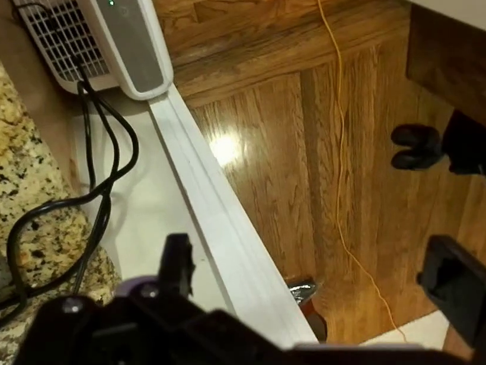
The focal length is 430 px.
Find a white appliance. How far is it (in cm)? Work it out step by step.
Position in the image: (110, 30)
Edge pixels: (40, 50), (166, 50)
Apparent span = 166 - 40 = 126 px
Real span: about 25.8 cm
Distance from the camera = focal length * real span / apparent span = 430 * 25.8 / 126 = 88.0 cm
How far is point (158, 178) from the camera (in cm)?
76.1
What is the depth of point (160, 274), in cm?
13.0
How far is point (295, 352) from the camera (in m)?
0.093
